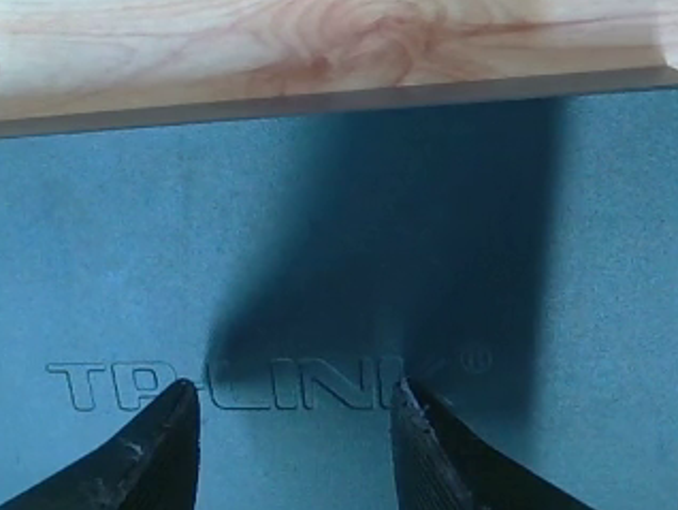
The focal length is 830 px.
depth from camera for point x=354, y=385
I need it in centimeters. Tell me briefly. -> Along the camera's viewing axis, point x=354, y=385 is 14.8 cm out.
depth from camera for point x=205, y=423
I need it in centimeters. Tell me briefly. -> Along the camera's viewing axis, point x=205, y=423 is 15.4 cm out.
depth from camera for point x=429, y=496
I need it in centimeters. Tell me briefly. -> Along the camera's viewing axis, point x=429, y=496 is 10.3 cm out.
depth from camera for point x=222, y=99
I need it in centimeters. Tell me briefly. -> Along the camera's viewing axis, point x=222, y=99 is 16.2 cm out.
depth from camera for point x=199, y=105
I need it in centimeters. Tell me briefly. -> Along the camera's viewing axis, point x=199, y=105 is 15.9 cm out.
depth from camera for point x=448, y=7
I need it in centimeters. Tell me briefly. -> Along the camera's viewing axis, point x=448, y=7 is 15.1 cm out.
